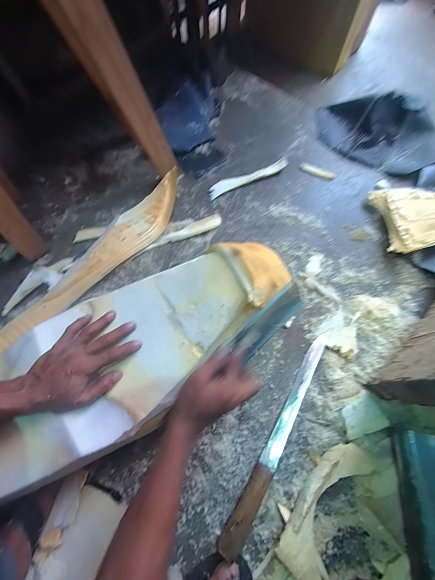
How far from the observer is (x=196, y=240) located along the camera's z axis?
0.60m

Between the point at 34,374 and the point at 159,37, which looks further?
the point at 159,37

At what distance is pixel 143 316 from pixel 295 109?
0.79 meters

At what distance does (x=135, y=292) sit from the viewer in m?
0.43

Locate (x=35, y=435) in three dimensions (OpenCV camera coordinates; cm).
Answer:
(-27.4, 22.0, 35.3)

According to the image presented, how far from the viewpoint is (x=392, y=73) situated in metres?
0.97

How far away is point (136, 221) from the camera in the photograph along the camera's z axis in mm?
594

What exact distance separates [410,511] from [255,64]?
4.788 ft

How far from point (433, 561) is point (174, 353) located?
1.726 ft

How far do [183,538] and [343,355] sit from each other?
44.5 cm

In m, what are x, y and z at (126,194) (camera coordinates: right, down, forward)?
(-0.253, -0.267, 0.653)

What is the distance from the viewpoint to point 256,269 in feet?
1.24

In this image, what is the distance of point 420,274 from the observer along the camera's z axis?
536mm

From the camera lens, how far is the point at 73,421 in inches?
13.98

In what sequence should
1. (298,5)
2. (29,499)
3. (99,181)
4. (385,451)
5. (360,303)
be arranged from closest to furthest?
(29,499)
(385,451)
(360,303)
(99,181)
(298,5)

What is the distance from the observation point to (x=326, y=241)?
1.928ft

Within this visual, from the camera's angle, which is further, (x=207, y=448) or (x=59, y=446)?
(x=207, y=448)

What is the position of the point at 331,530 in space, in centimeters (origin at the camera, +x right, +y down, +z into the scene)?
(19.4, 41.0, 40.0)

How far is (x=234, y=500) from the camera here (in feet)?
1.39

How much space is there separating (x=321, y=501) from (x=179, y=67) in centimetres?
126.5

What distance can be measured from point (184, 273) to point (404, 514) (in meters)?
0.55

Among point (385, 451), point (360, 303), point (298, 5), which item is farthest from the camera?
point (298, 5)

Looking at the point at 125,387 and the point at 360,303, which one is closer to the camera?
the point at 125,387
